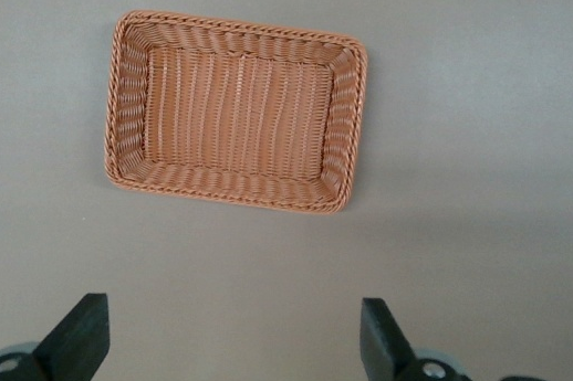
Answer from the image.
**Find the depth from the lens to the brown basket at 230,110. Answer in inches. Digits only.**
25.1

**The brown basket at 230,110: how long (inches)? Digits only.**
13.4

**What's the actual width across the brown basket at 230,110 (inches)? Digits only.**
9.5

